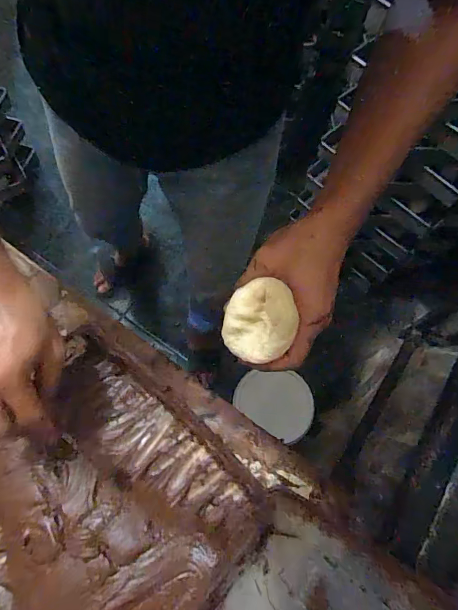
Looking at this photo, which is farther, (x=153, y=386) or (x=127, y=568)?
(x=153, y=386)

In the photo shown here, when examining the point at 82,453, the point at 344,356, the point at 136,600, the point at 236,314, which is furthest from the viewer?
the point at 344,356

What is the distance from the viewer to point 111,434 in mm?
451

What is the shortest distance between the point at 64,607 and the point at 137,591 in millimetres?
66

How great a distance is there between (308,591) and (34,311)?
0.34m

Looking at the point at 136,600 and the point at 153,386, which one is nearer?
the point at 136,600

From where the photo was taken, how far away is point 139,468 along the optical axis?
0.44 m

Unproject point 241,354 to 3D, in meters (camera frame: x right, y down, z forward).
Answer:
(0.010, 0.042, 0.337)

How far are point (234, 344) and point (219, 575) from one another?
23.2 cm

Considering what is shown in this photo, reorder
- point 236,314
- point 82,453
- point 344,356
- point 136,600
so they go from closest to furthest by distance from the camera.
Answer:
point 236,314
point 136,600
point 82,453
point 344,356

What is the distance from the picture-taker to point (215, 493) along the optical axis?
0.44m

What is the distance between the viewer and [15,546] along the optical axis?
0.39 metres

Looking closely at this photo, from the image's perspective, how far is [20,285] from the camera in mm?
350

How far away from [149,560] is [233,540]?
3.31 inches

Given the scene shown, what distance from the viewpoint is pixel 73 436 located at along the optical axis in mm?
436

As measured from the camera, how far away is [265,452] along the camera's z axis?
0.46 metres

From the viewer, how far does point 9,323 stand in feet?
1.10

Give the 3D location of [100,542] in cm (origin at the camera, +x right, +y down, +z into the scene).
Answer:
(-12.6, 23.3, 38.9)

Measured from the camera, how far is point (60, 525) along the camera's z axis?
1.293ft

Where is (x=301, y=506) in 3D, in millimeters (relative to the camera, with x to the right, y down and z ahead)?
(73, 202, 399)

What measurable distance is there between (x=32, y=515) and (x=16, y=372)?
0.18 m

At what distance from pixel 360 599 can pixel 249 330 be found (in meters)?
0.24

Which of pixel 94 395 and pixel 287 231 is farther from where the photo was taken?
pixel 94 395
